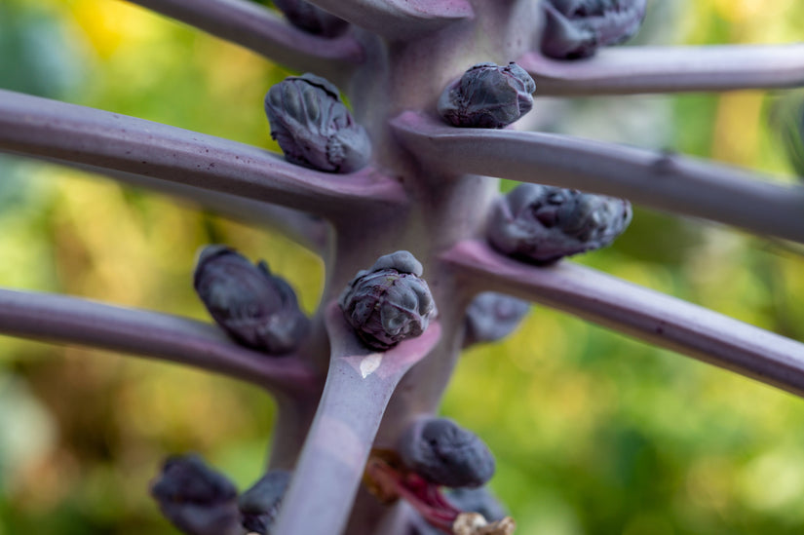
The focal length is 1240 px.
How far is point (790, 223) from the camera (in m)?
0.196
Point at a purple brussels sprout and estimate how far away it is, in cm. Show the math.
Location: (555, 222)
Opposite edges: (486, 227), (630, 217)
Size in the image = sqrt((630 - 486)^2 + (227 - 217)^2) = 144 px
Actual size: about 3.1 cm
Distance from the camera = focal length * actual size / size in the image = 1240 * 3.1 / 144 = 26.7 cm
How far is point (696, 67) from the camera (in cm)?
29.7
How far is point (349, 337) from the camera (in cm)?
25.1
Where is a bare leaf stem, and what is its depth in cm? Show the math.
Location: (344, 427)
Opposite edges: (301, 534), (436, 322)
Size in the image = sqrt((436 - 301)^2 + (534 - 322)^2) = 251 px
Actual size: about 4.6 cm
Distance from the camera = focal length * actual size / size in the image = 1240 * 4.6 / 251 = 22.7 cm
